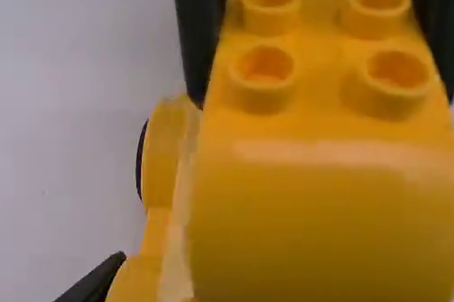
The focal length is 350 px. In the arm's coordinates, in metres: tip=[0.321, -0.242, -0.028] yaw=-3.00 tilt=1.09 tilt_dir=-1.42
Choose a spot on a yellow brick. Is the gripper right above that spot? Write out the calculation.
Yellow brick: at (328, 219)
Spot straight below the gripper: (239, 269)
Offset right in the picture ~ 0.011 m
Offset up in the picture ~ -0.012 m, after correcting for the viewing angle (in raw pixels, the point is above the landing spot)
Picture right, in the arm's axes = (cos(yaw), sin(yaw)) = (cos(-3.00), sin(-3.00)) = (-0.990, -0.141)
Picture up, in the arm's axes = (-sin(yaw), cos(yaw)) = (0.141, -0.990)
Move = offset right * picture right + offset up * picture up = 0.011 * (-0.990, -0.141) + (-0.012) * (0.141, -0.990) = (-0.013, 0.010) m
New position = tip + move = (0.321, -0.242) + (-0.013, 0.010) = (0.308, -0.232) m
Length of the move = sqrt((-0.013)**2 + 0.010**2) = 0.016 m
Lined up (within 0.02 m)? 0.016 < 0.02, so yes
